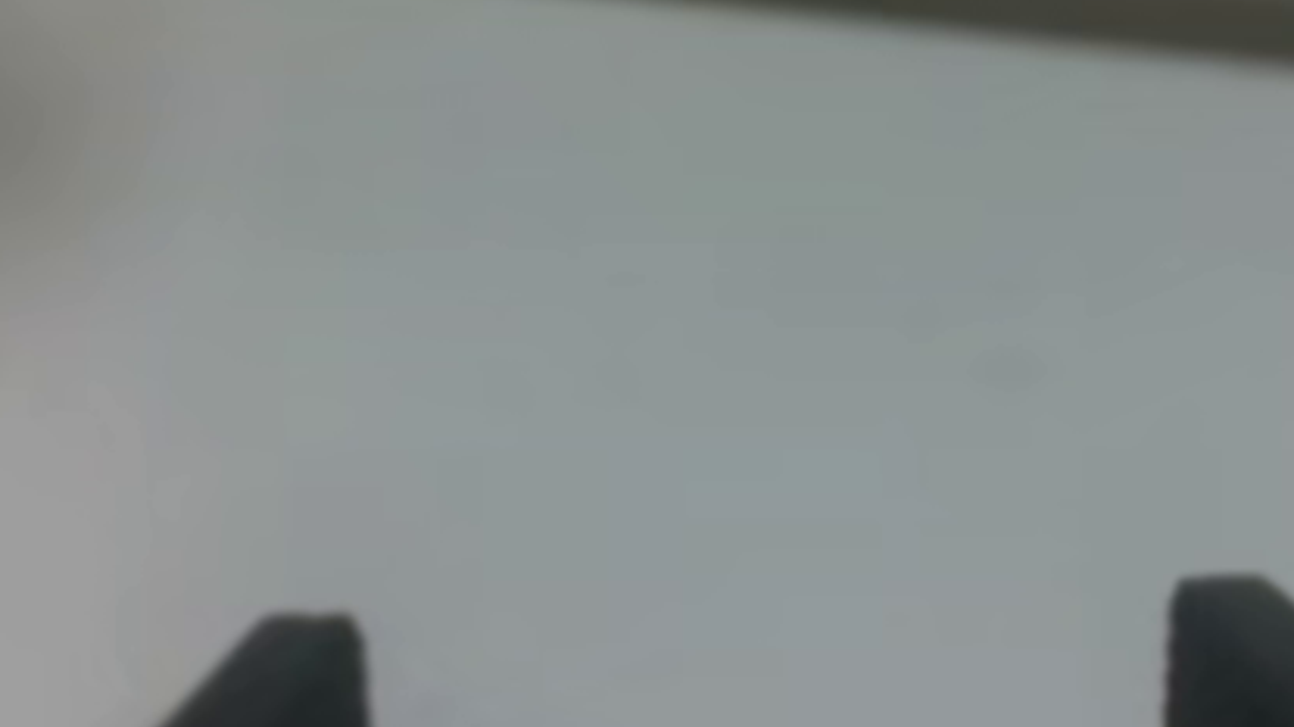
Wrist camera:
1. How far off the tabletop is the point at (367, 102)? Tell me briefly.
Its height is 0.0 centimetres.
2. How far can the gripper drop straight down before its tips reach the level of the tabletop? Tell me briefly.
I'd estimate 18.0 centimetres.
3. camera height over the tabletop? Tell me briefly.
It's 29.2 centimetres up.
